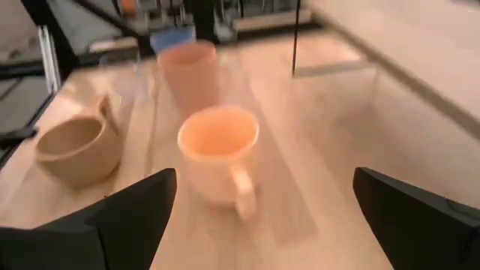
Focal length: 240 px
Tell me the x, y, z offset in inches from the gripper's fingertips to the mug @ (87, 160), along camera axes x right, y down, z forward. (-7.9, 0.5, 7.4)
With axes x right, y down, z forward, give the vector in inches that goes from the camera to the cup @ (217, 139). (-1.1, 0.1, 11.8)
